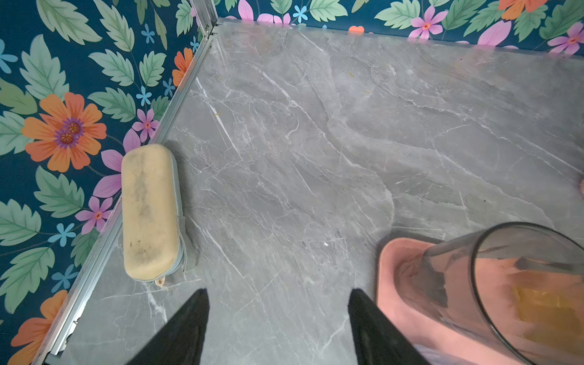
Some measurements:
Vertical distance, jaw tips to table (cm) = 18.7
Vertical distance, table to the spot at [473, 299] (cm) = 14.1
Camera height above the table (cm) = 29.3
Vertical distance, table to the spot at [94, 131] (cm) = 4.5
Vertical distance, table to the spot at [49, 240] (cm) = 2.0
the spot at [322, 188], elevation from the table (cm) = 0.0
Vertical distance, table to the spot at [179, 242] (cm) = 3.6
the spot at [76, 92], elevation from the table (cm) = 9.1
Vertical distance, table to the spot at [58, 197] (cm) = 3.9
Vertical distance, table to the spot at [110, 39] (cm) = 9.5
